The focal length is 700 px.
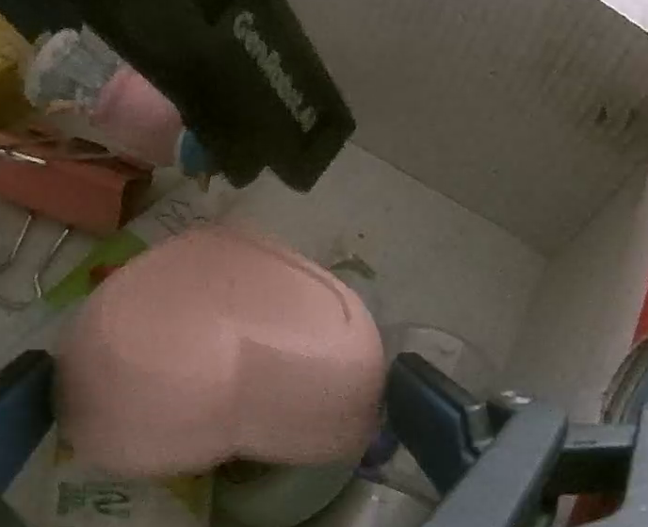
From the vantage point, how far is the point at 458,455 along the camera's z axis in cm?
10.5

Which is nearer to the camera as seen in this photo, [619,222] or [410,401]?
[410,401]

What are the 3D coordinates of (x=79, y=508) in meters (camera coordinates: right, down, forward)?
(-0.057, 0.061, 0.156)

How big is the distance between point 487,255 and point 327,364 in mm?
159

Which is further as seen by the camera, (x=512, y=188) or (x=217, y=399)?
(x=512, y=188)

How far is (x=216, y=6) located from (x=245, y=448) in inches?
2.95

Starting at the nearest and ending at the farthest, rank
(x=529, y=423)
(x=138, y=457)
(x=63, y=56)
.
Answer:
(x=529, y=423), (x=138, y=457), (x=63, y=56)

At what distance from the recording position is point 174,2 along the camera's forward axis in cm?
10.2

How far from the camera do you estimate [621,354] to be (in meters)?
0.15

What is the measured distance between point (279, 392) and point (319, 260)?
135 millimetres

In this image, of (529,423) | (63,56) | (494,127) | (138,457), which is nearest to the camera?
(529,423)

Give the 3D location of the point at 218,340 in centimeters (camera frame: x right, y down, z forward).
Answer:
(-1.8, 1.3, 11.8)

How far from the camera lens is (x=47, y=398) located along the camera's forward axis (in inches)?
4.55

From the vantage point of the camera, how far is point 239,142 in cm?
13.4

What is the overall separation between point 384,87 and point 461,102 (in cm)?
3.0

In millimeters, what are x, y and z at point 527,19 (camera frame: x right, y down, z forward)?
(63, -72, 198)

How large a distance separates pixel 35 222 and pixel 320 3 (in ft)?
0.41

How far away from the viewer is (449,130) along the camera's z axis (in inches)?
9.76

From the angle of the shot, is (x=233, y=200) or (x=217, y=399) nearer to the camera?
(x=217, y=399)

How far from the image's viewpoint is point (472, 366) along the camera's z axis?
0.796 ft

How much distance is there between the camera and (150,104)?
0.20 m

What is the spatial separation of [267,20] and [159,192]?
13.9 cm

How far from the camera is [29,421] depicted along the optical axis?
4.28 inches
